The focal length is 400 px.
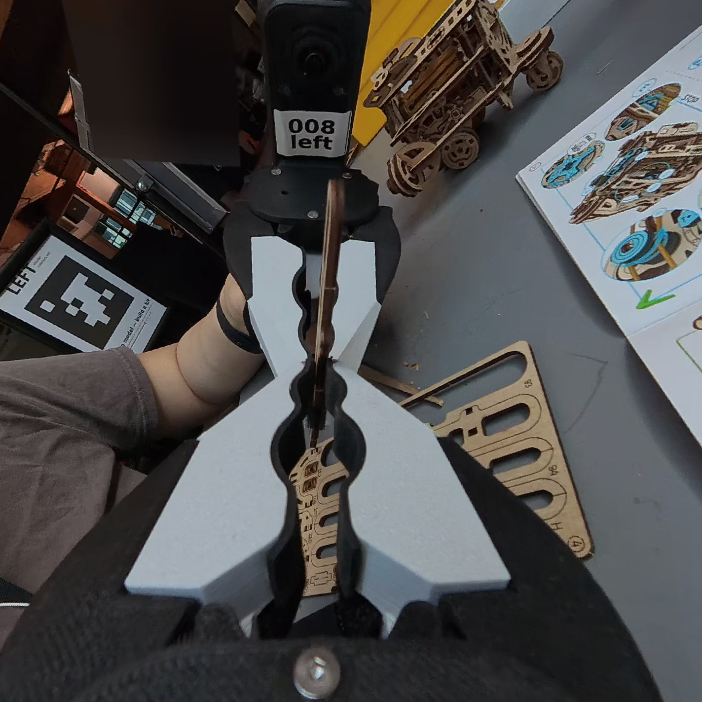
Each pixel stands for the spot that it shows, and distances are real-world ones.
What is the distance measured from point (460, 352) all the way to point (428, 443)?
4.97 inches

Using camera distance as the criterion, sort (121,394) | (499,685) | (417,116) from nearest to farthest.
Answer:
1. (499,685)
2. (417,116)
3. (121,394)

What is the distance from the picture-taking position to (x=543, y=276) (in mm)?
202

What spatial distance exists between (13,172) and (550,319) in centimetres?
621.0

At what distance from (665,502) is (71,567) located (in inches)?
5.78

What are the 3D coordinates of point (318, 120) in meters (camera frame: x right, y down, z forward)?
(-0.018, -0.114, 0.216)

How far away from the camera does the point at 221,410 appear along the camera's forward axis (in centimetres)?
46.1

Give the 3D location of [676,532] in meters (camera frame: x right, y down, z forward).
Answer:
(0.087, 0.050, 0.109)

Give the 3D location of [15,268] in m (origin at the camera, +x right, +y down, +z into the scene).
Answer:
(-0.650, -0.152, 0.741)

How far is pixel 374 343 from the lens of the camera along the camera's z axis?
0.282 metres

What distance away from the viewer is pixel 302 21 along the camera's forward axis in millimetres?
173

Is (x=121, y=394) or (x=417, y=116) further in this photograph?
(x=121, y=394)

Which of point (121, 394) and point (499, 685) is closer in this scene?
point (499, 685)

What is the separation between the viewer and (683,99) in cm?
19.8

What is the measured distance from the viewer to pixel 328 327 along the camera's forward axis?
0.132 metres

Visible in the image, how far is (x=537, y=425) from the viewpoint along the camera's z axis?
151mm

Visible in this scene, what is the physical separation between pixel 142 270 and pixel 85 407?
105.2 centimetres

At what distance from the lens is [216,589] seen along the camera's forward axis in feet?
0.192

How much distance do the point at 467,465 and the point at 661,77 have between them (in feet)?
0.782

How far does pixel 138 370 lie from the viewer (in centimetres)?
41.3

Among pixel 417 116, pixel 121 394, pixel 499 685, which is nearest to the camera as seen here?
pixel 499 685

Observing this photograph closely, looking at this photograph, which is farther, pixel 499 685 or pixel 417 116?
pixel 417 116

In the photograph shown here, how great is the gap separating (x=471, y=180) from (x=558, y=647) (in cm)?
30.6
